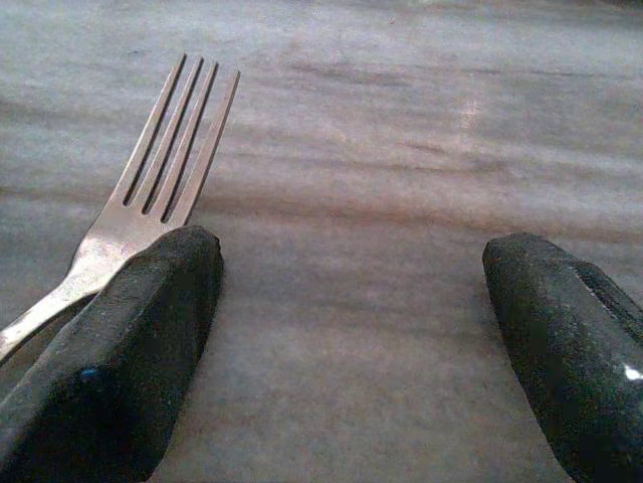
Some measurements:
Of the spot at pixel column 362, row 353 and the fork located at column 165, row 161, the more remote from the camera is the fork located at column 165, row 161.
The z-distance from the camera to the spot at pixel column 20, row 223 is 0.099 m.
The camera is separated from the spot at pixel column 296, row 45 by 0.159 m.
Between the spot at pixel column 586, row 100 and the spot at pixel column 161, row 242, the lens is nearest to the spot at pixel column 161, row 242.
The photo places the spot at pixel column 310, row 405 at a depth of 0.079 m.
In this image, the depth of the spot at pixel column 189, row 459 is roughly 0.070 m.
